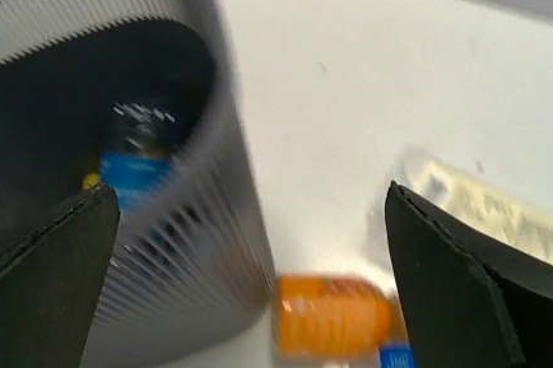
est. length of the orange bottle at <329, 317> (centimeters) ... 9.3
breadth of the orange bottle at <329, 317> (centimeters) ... 6.1
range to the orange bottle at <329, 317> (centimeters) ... 37.5
